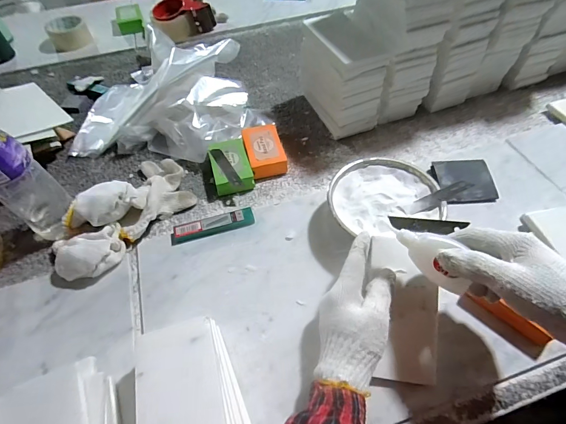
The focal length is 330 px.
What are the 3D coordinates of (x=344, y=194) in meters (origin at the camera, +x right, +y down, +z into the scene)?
(0.084, -0.024, 0.454)

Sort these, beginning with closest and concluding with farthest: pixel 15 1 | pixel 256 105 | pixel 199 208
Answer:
pixel 199 208 → pixel 256 105 → pixel 15 1

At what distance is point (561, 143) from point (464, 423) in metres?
0.493

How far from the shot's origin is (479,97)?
660 mm

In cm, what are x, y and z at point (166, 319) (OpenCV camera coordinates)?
(-14.2, 13.1, 40.5)

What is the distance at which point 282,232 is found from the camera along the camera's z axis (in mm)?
469

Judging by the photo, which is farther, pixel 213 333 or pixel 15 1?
pixel 15 1

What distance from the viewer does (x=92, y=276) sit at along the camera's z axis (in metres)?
0.426

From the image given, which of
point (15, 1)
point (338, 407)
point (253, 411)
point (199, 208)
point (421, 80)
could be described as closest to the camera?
point (338, 407)

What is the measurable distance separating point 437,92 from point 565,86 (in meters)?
0.295

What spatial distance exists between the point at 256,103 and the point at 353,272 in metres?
0.430

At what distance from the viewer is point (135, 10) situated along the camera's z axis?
836 mm

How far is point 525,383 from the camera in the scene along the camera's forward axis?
35.7cm

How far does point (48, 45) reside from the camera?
79.2 cm

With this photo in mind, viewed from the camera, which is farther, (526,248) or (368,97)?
(368,97)

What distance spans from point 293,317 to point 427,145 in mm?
385

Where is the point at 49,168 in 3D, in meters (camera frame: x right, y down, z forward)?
(-0.397, -0.074, 0.565)

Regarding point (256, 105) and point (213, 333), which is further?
point (256, 105)

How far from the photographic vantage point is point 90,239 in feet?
1.430

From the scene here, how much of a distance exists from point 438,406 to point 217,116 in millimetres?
534

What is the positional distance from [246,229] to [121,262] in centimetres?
17.3

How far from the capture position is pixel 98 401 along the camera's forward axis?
303 millimetres

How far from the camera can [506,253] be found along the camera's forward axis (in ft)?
0.965
